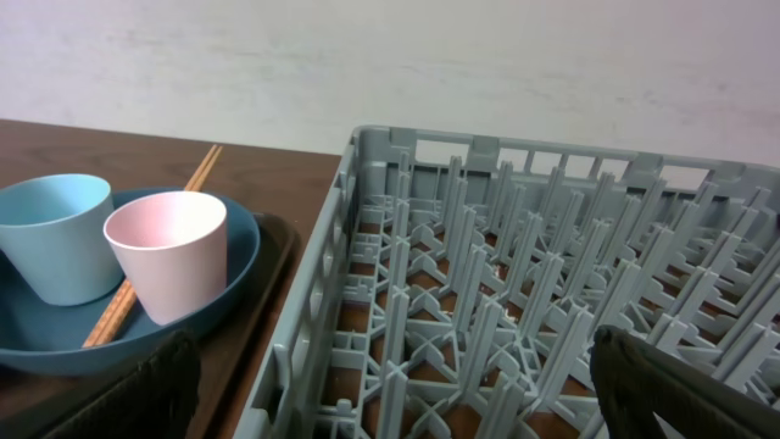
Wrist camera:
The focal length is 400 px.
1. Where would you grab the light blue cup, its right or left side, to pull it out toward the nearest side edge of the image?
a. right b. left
b
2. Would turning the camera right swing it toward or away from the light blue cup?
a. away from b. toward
a
